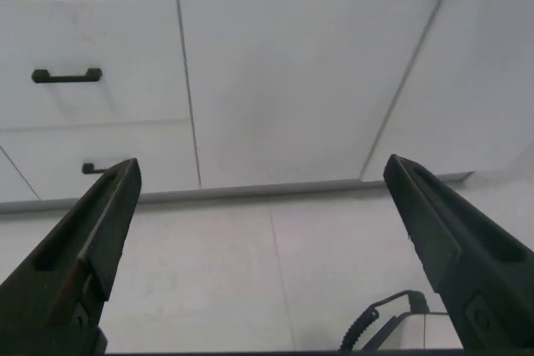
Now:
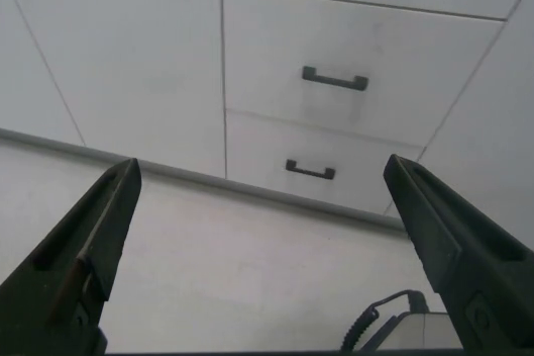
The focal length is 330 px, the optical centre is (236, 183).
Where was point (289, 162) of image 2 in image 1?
[85, 168]
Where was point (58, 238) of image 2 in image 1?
on the gripper
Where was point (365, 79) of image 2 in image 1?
[98, 70]
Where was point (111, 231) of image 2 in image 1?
on the gripper
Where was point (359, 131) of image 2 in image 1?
[130, 120]
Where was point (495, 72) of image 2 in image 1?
[207, 34]
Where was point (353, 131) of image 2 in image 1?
[124, 122]
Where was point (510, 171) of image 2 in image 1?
[282, 120]
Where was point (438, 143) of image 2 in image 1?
[206, 112]
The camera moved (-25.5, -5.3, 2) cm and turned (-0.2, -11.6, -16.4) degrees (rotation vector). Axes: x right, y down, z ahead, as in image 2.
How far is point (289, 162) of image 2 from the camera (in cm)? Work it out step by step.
Match in image 1: (85, 168)
Lens distortion: small
Corrected for the turn = (85, 168) rotated by (0.2, 11.6, 16.4) degrees = (169, 138)
Parallax in x = 169 - 289 = -120 px
Pixels from centre = 169 - 236 = -67 px
Depth = (focal length · move right - pixels from centre · move ahead) / parallax = (330 · (-25.5) - (-67) · 2) / (-120) = (-8415 - (-134)) / (-120) = -8281 / (-120) = 69.0 cm
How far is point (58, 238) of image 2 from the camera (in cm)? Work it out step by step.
Match in image 1: it moves with the camera, so can't triangulate
Estimated depth ≈ 8.4 cm
